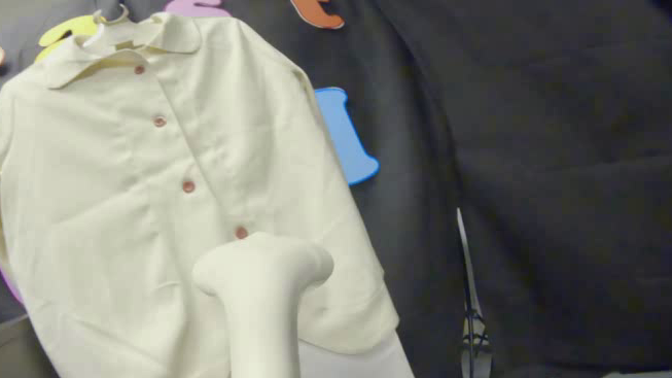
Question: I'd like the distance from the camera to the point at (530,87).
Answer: Roughly 83.6 centimetres

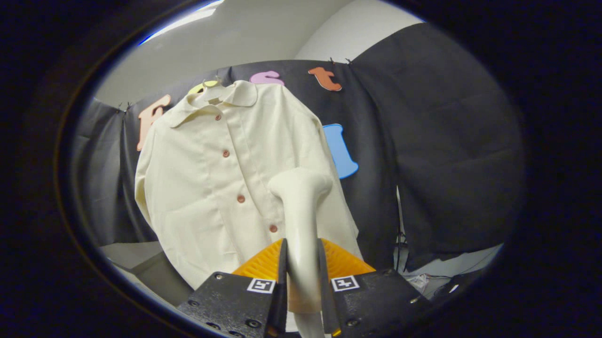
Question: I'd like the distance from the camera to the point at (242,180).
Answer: Roughly 25.8 centimetres

